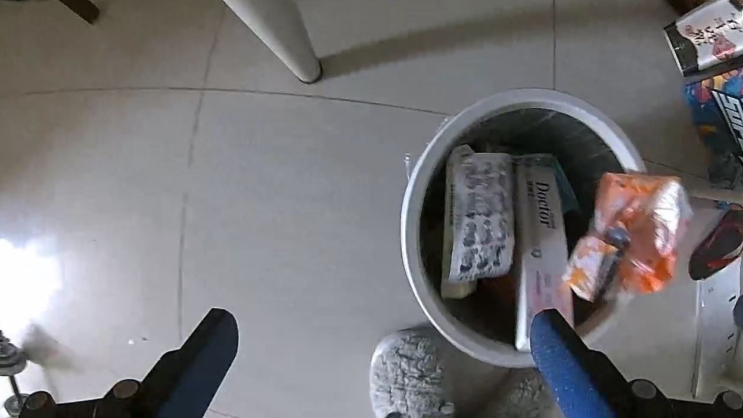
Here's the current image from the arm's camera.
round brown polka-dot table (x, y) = Not found
the white table leg camera range = 0.388 m
pixel of the round white trash bin = (416, 254)
patterned grey-white pack pixel = (479, 219)
